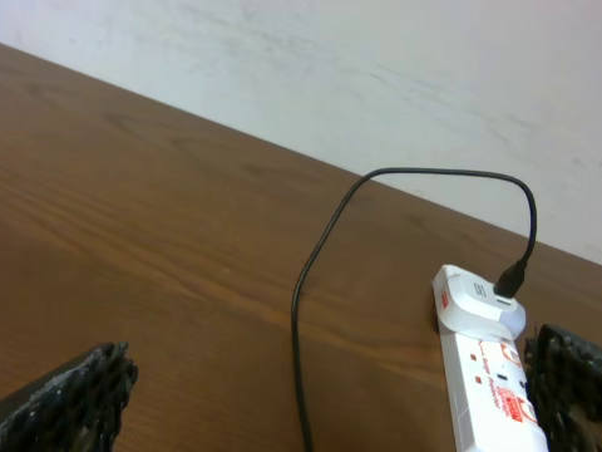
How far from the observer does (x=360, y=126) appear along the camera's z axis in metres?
0.585

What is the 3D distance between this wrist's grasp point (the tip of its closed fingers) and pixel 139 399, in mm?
189

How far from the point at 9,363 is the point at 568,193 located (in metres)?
0.658

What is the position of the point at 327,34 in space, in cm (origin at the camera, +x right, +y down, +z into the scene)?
(3.6, -25.3, 53.6)

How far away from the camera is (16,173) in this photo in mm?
383

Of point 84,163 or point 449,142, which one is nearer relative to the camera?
point 84,163

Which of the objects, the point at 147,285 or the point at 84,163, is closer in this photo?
the point at 147,285

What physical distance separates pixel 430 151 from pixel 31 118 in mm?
508

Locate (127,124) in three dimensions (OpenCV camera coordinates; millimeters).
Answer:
(-221, -129, 526)

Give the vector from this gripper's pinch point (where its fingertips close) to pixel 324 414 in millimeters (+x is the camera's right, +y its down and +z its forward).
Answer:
(12, 89, 170)

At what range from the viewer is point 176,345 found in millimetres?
279

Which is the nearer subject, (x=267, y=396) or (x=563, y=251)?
(x=267, y=396)

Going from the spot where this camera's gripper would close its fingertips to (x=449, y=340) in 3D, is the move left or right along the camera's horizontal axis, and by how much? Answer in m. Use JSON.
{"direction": "right", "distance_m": 0.123}

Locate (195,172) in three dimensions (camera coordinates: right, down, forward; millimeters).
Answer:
(-122, -62, 474)

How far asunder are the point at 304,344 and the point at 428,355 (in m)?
0.107

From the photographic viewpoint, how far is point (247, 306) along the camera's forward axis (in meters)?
0.325

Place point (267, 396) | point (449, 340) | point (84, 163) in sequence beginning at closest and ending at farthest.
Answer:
point (267, 396) → point (449, 340) → point (84, 163)

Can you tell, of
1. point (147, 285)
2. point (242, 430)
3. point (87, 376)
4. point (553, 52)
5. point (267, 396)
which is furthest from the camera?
point (553, 52)

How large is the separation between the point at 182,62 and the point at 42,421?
0.605 metres

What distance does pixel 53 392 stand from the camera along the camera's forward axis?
2.91 inches

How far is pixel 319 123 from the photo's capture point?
1.958 feet

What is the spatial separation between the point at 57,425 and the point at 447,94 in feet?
1.863

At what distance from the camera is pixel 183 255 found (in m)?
0.354

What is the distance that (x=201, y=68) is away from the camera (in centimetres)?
59.2

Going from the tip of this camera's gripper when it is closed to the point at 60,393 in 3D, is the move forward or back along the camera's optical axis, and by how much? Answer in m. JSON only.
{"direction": "back", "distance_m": 0.021}

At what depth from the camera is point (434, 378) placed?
314mm

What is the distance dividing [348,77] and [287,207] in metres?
0.220
